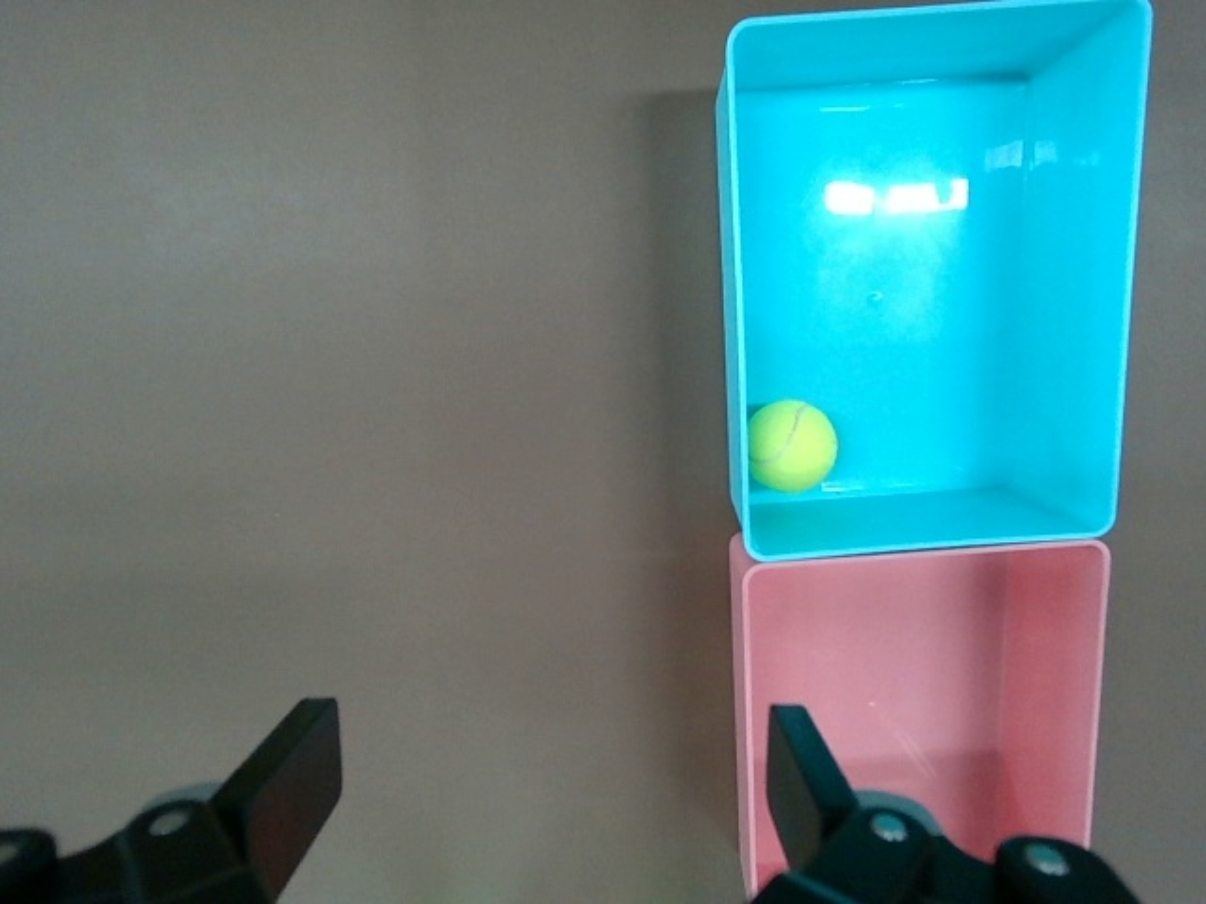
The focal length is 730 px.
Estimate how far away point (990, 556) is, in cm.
58.0
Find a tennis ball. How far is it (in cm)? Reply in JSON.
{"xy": [794, 441], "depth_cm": 49.9}
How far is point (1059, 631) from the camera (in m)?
0.526
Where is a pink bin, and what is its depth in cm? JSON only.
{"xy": [945, 667], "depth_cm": 59.6}
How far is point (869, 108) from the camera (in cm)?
51.6
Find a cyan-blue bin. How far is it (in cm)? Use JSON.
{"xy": [931, 161], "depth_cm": 52.4}
